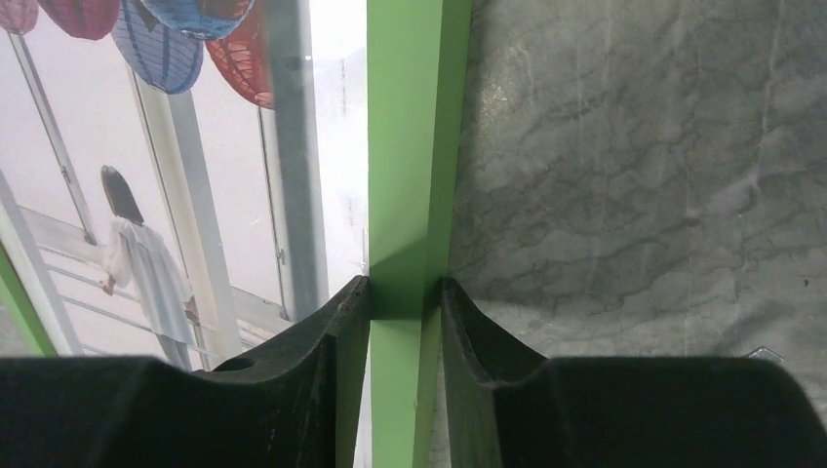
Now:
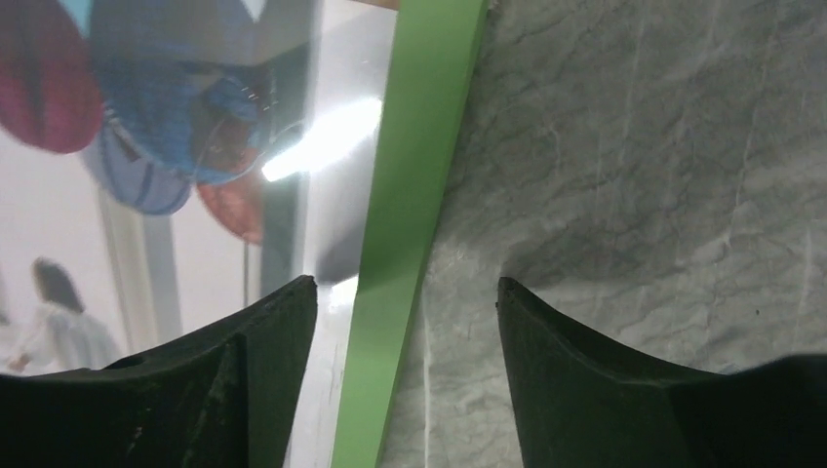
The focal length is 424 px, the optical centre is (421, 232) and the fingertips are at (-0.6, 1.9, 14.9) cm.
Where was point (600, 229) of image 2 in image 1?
[587, 171]
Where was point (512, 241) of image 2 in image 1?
[490, 186]
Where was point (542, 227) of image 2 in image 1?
[521, 170]
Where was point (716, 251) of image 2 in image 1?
[740, 197]
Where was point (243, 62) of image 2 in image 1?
out of view
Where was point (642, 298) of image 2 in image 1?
[646, 260]
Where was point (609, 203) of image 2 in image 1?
[595, 137]
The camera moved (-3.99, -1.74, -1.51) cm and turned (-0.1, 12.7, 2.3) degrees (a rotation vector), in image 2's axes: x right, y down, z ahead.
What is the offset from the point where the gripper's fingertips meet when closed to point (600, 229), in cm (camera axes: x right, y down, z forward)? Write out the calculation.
In image 1: (587, 171)
Lens distortion: small
Corrected for the turn = (587, 171) rotated by (0.1, -12.7, -2.3) degrees = (483, 169)
Parallax in x = 483 - 600 = -117 px
Pixels from centre = 483 - 421 = 62 px
Depth = (focal length × move right - pixels from centre × move ahead) / parallax = (424 × (-3.99) - 62 × (-1.51)) / (-117) = (-1691.76 - (-93.62)) / (-117) = -1598.14 / (-117) = 13.7 cm
Right of the camera = (x - centre x) × depth / focal length = (600 - 421) × 13.7 / 424 = 5.8 cm
Down from the camera = (y - centre y) × depth / focal length = (229 - 232) × 13.7 / 424 = -0.1 cm
From the fingertips = (right, down, depth) - fingertips = (5.8, -0.1, 13.7) - (-0.6, 1.9, 14.9) = (6.4, -2.0, -1.2) cm
Between the fingers? no
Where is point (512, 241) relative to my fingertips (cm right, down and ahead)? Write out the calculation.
In image 1: (490, 186)
Lens distortion: small
Corrected for the turn = (490, 186) rotated by (0.1, -12.7, -2.3) degrees = (394, 185)
Parallax in x = 394 - 512 = -118 px
Pixels from centre = 394 - 421 = -27 px
Depth = (focal length × move right - pixels from centre × move ahead) / parallax = (424 × (-3.99) - (-27) × (-1.51)) / (-118) = (-1691.76 - 40.77) / (-118) = -1732.53 / (-118) = 14.7 cm
Right of the camera = (x - centre x) × depth / focal length = (512 - 421) × 14.7 / 424 = 3.2 cm
Down from the camera = (y - centre y) × depth / focal length = (241 - 232) × 14.7 / 424 = 0.3 cm
From the fingertips = (right, down, depth) - fingertips = (3.2, 0.3, 14.7) - (-0.6, 1.9, 14.9) = (3.8, -1.6, -0.2) cm
Between the fingers? maybe
